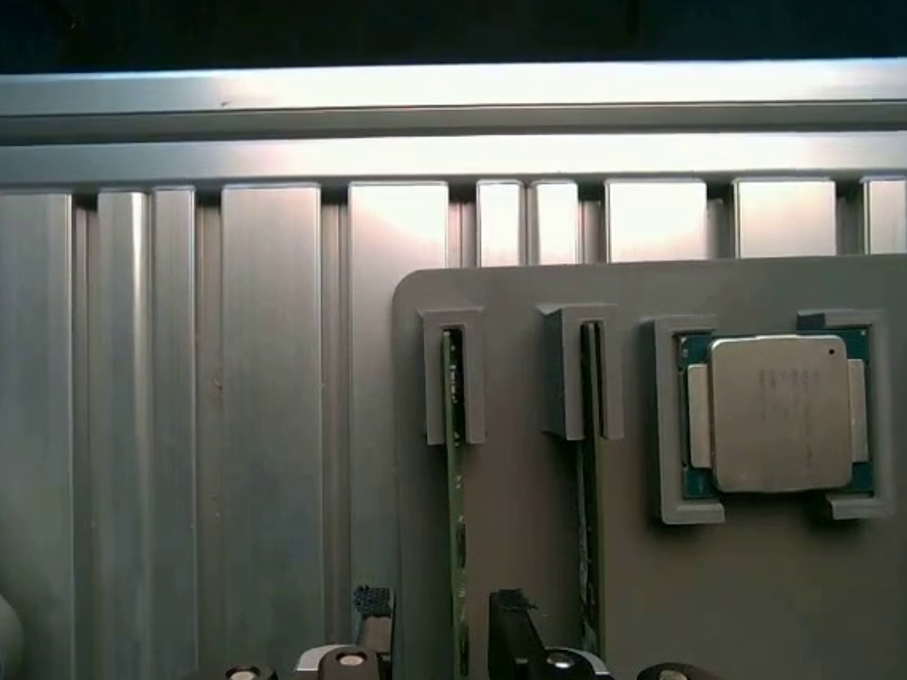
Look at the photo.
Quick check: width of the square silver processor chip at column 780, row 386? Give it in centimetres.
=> 4 centimetres.
